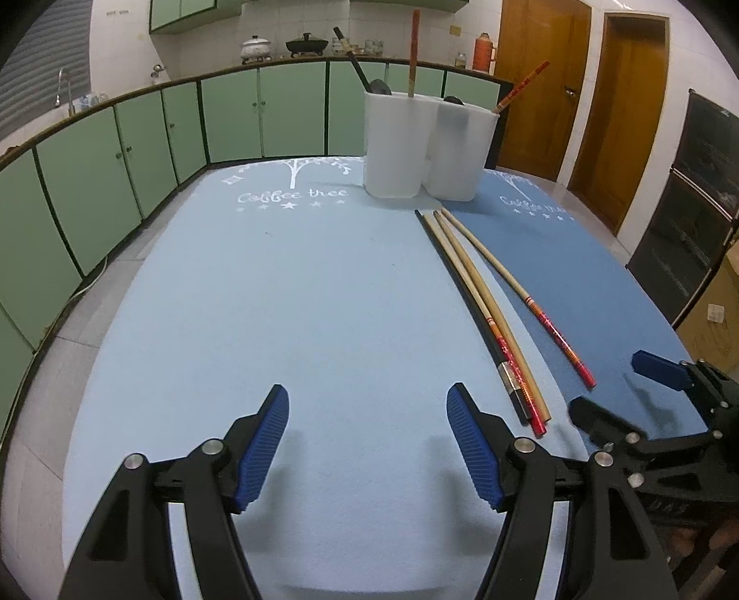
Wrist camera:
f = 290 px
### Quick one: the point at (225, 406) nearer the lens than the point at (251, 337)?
Yes

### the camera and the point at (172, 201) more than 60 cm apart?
Yes

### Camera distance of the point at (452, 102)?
25.6 cm

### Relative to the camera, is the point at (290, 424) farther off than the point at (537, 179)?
No

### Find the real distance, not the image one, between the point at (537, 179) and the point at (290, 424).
284.5 cm

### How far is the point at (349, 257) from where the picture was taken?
23.7 cm

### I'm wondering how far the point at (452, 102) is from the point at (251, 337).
30.2 cm

